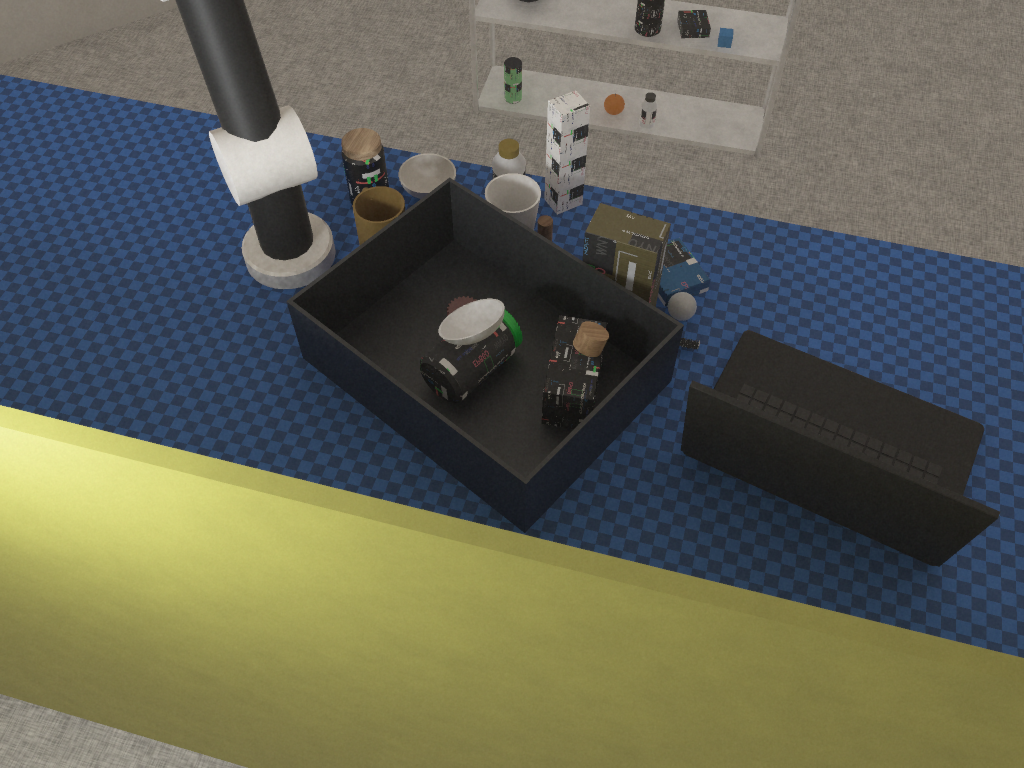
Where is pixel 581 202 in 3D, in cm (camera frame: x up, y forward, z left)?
(27.8, 150.0, -10.6)

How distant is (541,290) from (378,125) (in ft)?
5.70

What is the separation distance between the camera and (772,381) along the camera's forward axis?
1298mm

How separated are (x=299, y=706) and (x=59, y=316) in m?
0.64

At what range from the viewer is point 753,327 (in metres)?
1.37

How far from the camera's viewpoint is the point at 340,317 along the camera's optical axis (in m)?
1.34

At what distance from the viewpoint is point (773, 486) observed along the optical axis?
118.9cm

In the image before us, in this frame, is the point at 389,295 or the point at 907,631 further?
the point at 389,295

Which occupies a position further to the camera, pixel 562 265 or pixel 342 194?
pixel 342 194

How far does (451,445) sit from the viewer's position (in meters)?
1.16

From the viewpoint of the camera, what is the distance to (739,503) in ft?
3.96

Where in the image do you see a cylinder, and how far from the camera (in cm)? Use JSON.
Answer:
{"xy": [590, 339], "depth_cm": 121.0}

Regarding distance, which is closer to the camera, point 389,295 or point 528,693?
point 528,693

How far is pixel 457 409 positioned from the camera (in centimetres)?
128.3

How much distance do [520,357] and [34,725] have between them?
1.31 metres

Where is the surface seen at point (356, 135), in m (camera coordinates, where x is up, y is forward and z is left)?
(0.360, 1.420, 0.225)

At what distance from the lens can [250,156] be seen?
1.23 m

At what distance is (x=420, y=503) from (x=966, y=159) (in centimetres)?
231.9

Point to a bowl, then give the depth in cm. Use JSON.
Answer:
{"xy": [425, 173], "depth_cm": 153.5}
